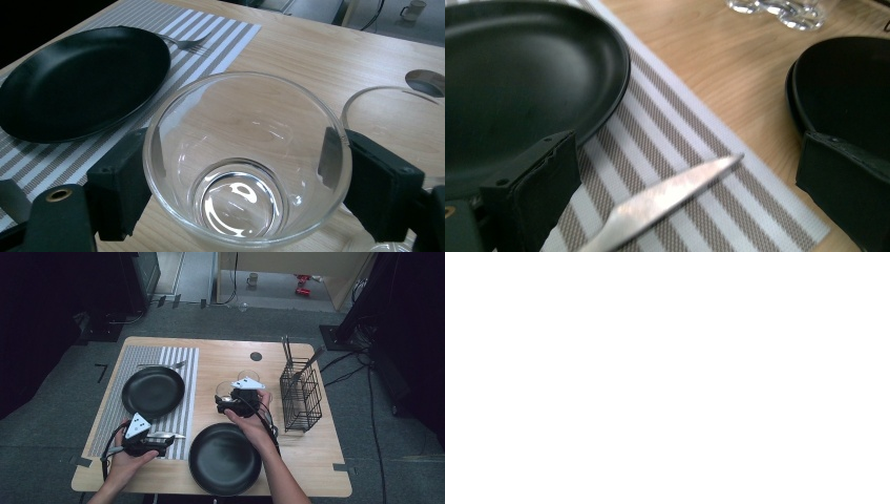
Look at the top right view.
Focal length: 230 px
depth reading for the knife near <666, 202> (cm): 14.1
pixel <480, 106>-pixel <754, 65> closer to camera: pixel <480, 106>
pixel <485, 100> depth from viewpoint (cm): 17.7
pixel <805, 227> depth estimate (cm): 14.4
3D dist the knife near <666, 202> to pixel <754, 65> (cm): 17.7
